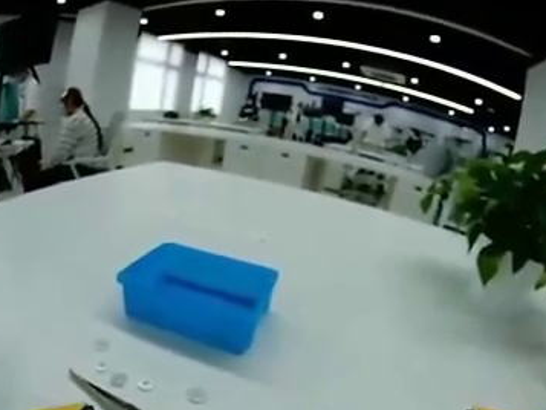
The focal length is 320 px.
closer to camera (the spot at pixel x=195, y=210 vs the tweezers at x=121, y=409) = The tweezers at x=121, y=409.
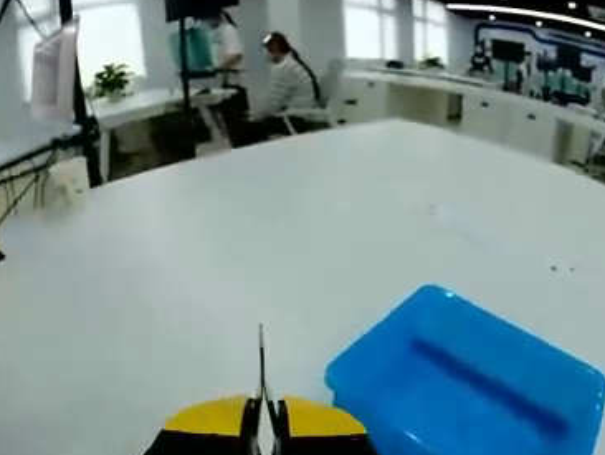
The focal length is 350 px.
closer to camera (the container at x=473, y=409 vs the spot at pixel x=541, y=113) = The container at x=473, y=409.
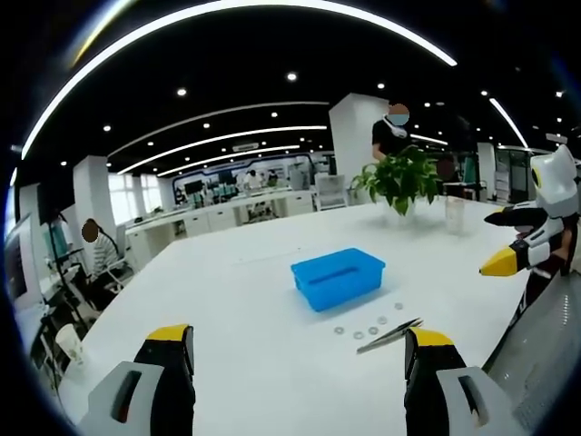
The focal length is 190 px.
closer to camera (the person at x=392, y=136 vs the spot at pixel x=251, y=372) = The spot at pixel x=251, y=372.
